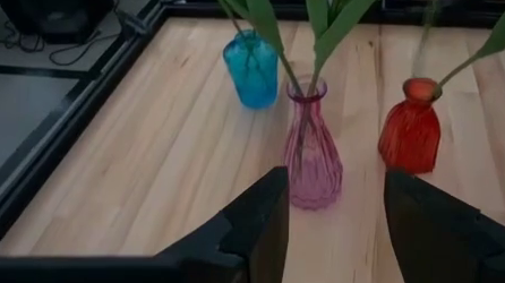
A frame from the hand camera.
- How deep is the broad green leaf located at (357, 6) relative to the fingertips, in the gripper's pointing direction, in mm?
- Approx. 134 mm
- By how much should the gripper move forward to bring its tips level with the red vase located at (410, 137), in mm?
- Approx. 254 mm
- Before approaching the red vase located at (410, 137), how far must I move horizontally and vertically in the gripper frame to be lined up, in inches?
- 3.7 in right / 3.5 in down
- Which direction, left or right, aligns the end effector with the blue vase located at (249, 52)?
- Left
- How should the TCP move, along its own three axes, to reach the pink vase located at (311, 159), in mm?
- 7 mm left / 104 mm down / 235 mm forward
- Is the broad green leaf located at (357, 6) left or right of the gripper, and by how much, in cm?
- 1.9 cm right
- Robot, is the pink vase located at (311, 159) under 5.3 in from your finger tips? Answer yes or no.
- No
